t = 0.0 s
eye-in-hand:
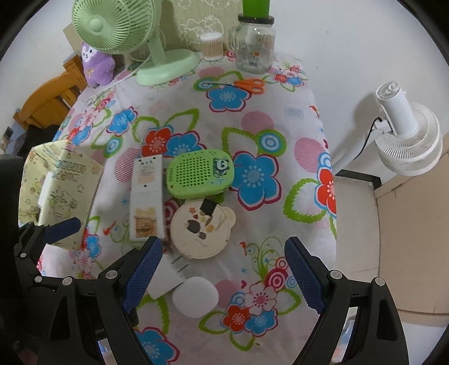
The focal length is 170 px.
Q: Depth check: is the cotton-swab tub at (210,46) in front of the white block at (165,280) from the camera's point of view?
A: no
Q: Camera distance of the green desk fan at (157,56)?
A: approx. 30.7cm
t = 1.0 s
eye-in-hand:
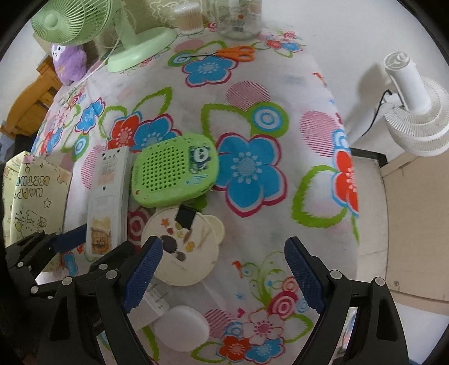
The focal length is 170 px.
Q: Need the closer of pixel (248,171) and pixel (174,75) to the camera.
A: pixel (248,171)
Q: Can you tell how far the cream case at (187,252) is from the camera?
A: approx. 14.4cm
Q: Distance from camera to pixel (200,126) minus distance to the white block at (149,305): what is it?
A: approx. 6.3cm
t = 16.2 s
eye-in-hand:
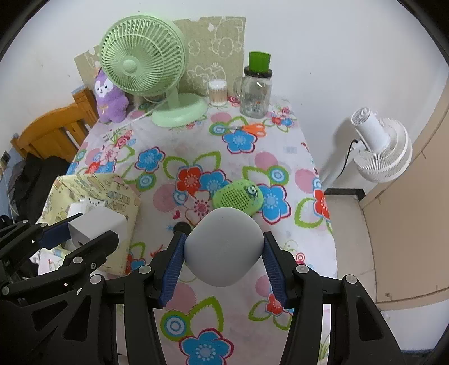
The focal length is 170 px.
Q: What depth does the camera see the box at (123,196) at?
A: approx. 25.7cm
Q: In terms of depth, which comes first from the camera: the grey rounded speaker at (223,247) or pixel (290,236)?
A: the grey rounded speaker at (223,247)
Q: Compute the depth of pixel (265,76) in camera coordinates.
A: approx. 34.1cm
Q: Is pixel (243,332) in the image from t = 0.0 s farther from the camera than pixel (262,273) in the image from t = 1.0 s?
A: yes
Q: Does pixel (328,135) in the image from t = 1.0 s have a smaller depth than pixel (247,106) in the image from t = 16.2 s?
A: yes
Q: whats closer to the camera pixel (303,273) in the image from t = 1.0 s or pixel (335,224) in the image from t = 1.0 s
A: pixel (303,273) in the image from t = 1.0 s
